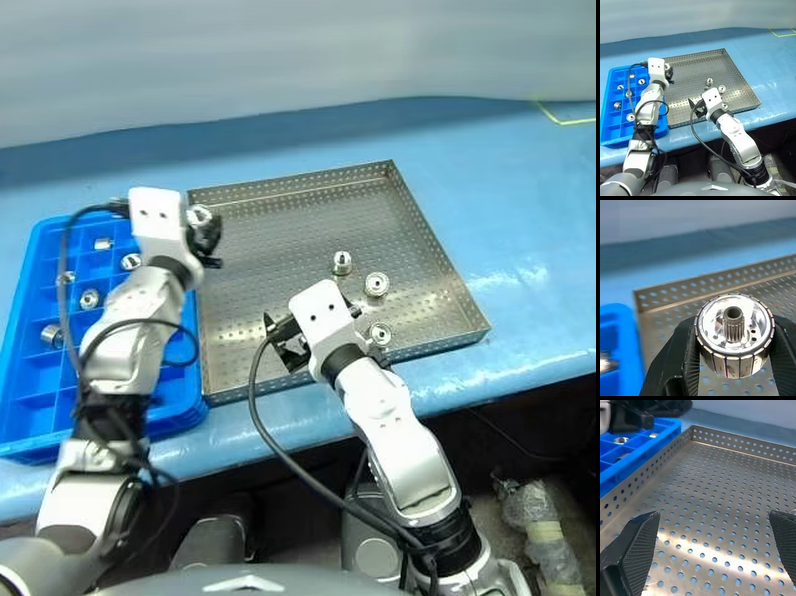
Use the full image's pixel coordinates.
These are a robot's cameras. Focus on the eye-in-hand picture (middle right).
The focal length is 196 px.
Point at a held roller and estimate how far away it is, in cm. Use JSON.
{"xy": [734, 335], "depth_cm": 8.0}
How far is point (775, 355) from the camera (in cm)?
8.1
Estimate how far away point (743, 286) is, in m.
0.347
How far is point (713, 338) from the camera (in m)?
0.083
